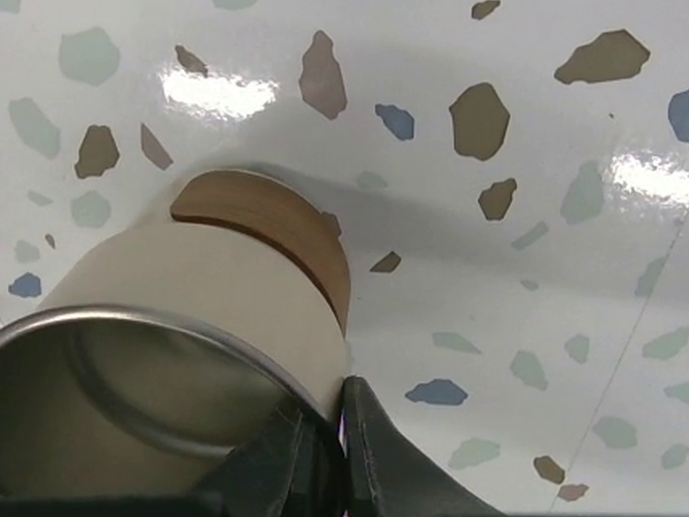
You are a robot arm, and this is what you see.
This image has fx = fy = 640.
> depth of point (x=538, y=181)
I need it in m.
0.165 m.
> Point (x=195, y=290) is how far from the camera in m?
0.117 m.
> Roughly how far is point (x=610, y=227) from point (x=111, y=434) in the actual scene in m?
0.139 m.
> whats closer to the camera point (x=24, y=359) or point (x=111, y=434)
Point (x=24, y=359).
